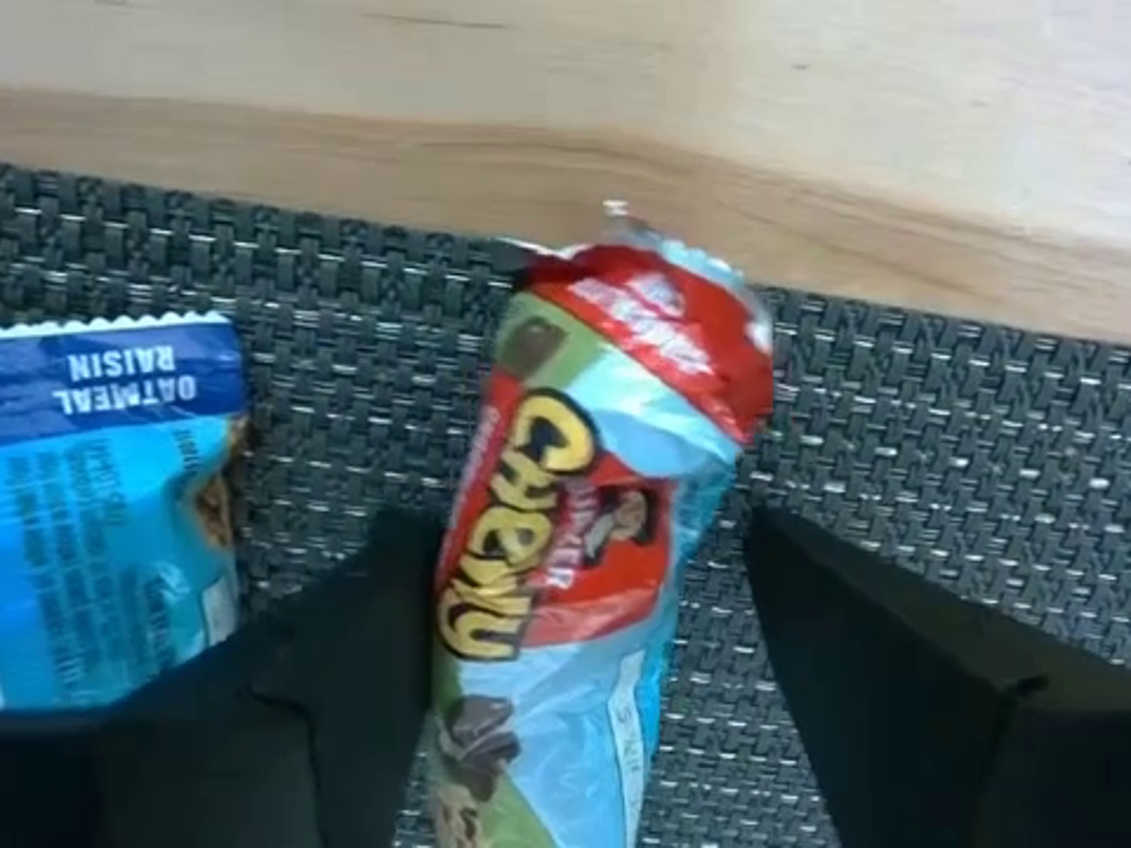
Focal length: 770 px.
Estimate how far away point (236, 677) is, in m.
0.061
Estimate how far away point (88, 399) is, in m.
0.088
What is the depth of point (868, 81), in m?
0.088
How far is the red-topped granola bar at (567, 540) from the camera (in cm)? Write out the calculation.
Actual size ≈ 2.6 cm
Edge pixels: (455, 505), (679, 575)
Size in the image = sqrt((679 - 455)^2 + (575 - 505)^2) = 235 px
Distance = focal length * actual size / size in the image = 770 * 2.6 / 235 = 8.5 cm
